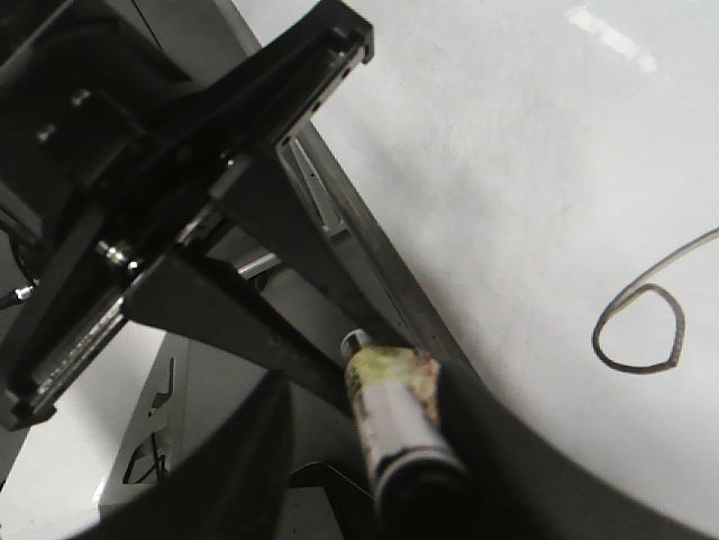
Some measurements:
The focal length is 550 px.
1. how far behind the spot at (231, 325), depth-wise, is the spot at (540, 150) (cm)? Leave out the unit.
10.2
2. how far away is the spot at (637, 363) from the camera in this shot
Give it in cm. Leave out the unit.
22.6
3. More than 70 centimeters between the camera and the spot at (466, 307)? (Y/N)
N.
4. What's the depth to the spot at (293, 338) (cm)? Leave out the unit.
17.1
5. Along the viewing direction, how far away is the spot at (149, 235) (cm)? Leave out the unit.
16.1
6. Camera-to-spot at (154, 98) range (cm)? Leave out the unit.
15.0
